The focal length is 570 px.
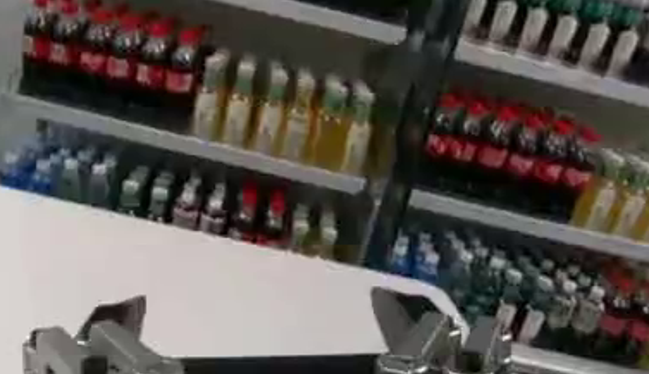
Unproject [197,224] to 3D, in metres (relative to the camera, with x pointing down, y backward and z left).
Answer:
(0.094, -1.389, 0.318)

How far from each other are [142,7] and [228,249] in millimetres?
1158

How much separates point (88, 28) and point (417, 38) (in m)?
0.751

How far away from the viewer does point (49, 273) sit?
0.468 meters

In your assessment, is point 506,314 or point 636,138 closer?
point 506,314

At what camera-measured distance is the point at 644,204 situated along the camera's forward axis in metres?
1.500

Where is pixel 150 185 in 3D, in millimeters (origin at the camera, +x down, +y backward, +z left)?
(-4, -1445, 455)

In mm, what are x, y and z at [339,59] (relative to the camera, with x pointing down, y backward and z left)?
(-369, -1676, -40)

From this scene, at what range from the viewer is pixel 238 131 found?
4.412 feet

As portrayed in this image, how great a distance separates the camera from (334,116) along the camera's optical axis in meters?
1.371

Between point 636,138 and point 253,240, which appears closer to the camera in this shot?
point 253,240

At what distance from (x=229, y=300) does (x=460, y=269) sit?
1.054 metres

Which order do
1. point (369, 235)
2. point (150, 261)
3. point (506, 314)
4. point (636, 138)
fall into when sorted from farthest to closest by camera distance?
point (636, 138) > point (506, 314) > point (369, 235) > point (150, 261)

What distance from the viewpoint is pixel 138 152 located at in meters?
1.531

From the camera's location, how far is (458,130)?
1.414 metres

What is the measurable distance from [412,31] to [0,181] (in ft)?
3.374

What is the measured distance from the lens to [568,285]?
1.544 metres

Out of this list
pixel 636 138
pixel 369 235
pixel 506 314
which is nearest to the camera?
pixel 369 235

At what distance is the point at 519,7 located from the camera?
54.10 inches

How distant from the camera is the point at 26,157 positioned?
1.353m

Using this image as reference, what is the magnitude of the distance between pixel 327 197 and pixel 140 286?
1127 millimetres

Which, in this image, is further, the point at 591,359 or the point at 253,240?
the point at 591,359

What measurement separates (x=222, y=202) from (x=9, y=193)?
32.07 inches
